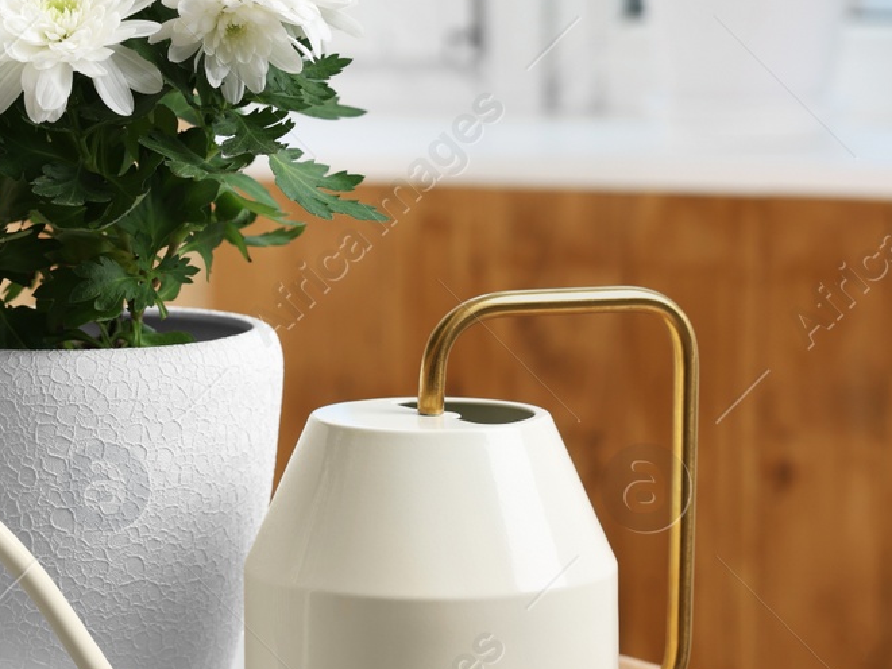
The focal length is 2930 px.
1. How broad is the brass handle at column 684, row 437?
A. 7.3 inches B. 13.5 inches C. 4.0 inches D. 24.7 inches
C. 4.0 inches
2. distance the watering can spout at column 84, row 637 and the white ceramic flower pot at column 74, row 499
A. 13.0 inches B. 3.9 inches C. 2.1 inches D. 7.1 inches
C. 2.1 inches
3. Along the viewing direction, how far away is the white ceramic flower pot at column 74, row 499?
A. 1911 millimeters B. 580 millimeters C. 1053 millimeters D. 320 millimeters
C. 1053 millimeters
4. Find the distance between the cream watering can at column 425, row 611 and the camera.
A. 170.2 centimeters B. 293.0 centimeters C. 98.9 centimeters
C. 98.9 centimeters
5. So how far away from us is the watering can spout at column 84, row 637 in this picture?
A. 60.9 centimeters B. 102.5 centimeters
B. 102.5 centimeters
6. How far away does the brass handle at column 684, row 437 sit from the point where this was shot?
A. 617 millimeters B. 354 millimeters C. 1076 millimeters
C. 1076 millimeters
